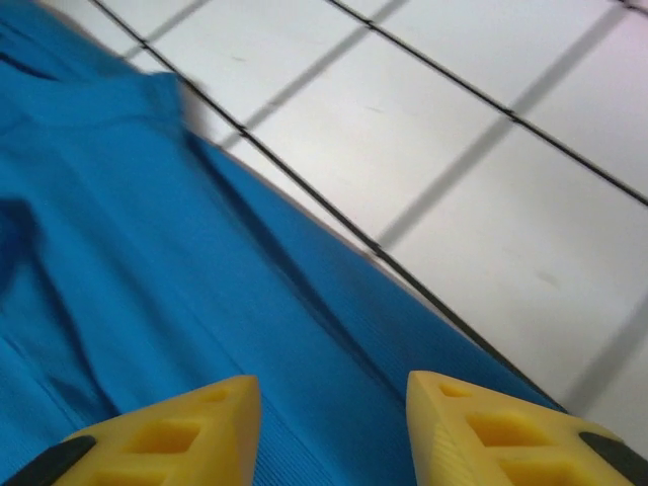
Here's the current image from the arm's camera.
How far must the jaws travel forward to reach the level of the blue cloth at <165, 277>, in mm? 91 millimeters.
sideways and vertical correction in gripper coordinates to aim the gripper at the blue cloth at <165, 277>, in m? It's 0.076 meters to the left and 0.023 meters down.
